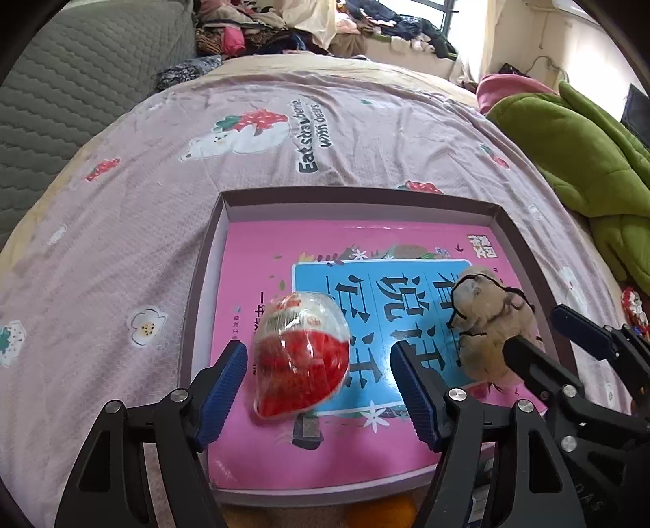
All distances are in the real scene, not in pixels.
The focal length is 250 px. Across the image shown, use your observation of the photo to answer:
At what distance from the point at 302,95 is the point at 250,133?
0.679 feet

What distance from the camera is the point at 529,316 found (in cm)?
11.3

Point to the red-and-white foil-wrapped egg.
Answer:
(303, 358)

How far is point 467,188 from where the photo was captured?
28.8cm

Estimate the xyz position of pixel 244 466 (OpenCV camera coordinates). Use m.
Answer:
(-0.045, 0.112, 0.113)

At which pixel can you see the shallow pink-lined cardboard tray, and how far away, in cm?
[211, 244], 17.8 cm

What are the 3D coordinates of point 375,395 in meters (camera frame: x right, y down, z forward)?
(0.035, 0.074, 0.145)

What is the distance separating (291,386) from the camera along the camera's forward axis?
10.8cm

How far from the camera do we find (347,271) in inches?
7.74

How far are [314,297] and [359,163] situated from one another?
0.22 m

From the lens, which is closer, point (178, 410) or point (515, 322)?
point (178, 410)

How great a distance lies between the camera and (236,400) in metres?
0.14

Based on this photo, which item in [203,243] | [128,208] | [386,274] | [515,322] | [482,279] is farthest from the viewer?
[128,208]

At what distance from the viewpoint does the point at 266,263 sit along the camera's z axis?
19.5 cm

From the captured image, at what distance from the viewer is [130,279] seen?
6.75 inches

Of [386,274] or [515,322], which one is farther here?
[386,274]

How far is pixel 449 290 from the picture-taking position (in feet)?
0.64

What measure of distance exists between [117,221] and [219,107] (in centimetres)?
31.6

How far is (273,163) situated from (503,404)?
332 millimetres
